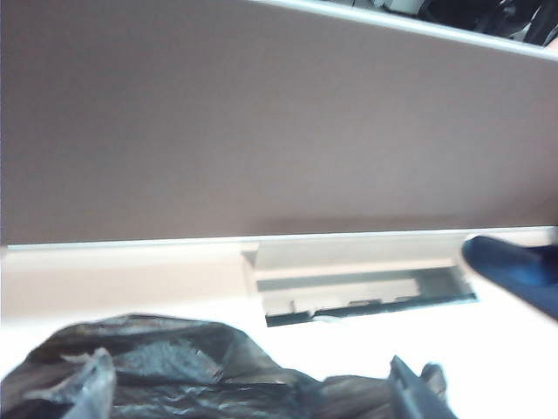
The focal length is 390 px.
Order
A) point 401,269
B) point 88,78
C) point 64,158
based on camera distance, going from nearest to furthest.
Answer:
1. point 88,78
2. point 64,158
3. point 401,269

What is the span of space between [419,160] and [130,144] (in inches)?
14.42

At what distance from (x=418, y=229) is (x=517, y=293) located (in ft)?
0.66

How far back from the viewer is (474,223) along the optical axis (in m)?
0.71

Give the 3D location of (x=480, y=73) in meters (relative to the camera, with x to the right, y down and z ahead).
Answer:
(0.220, -0.155, 0.450)

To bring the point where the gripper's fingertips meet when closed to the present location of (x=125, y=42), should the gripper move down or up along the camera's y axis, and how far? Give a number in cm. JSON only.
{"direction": "up", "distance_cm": 17.7}

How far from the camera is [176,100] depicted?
38.1cm

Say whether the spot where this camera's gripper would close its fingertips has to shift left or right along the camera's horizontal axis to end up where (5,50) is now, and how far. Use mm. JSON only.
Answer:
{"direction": "left", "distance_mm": 211}

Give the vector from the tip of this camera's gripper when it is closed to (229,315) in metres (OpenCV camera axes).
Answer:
(-0.065, 0.100, 0.425)

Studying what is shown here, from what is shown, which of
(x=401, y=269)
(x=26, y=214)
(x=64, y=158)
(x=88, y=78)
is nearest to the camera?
(x=88, y=78)

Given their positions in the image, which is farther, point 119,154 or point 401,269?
point 401,269

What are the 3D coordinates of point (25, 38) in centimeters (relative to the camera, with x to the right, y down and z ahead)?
(-20.3, -13.4, 30.8)

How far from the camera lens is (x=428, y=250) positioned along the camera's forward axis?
0.69 m

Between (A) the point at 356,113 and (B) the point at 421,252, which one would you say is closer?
(A) the point at 356,113

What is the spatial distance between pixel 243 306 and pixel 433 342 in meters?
0.28

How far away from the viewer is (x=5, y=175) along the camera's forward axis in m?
0.40

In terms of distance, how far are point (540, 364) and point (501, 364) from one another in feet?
0.24

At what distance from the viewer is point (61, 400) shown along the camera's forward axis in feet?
0.26

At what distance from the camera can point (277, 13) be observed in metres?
0.34

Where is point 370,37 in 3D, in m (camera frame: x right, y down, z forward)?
(0.080, -0.166, 0.382)

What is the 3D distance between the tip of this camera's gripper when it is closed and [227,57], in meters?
0.32

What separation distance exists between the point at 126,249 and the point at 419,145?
1.355 feet

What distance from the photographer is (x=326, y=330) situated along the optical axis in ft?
1.79

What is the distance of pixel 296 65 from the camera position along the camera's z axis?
0.38 metres

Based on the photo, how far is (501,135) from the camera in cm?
54.2

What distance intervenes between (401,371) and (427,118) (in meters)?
0.44
